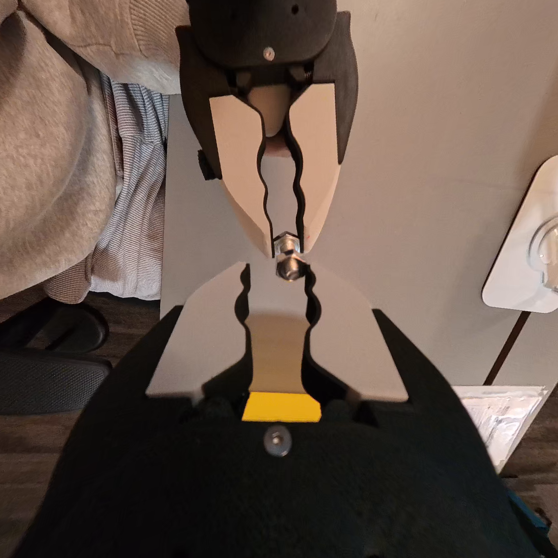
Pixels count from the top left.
<question>is pixel (447, 145) closer than 60 centimeters to the camera</question>
<answer>Yep</answer>
<question>What's the depth to pixel (184, 240)?</question>
<answer>29.0 centimeters</answer>
<question>What distance is pixel (120, 129) from the camera at?</question>
<answer>28.2 centimeters</answer>
<question>What's the distance to pixel (382, 162) from the camera position?</question>
<answer>29.4 centimeters</answer>
<question>Camera-to-pixel (65, 150) range?</question>
<answer>20.8 centimeters</answer>
<question>How distant is pixel (447, 145) from pixel (120, 129)?</question>
<answer>40.6 centimeters</answer>
<question>Pixel (191, 2) or pixel (260, 396): which one is farther away from the camera?</question>
<answer>Pixel (260, 396)</answer>
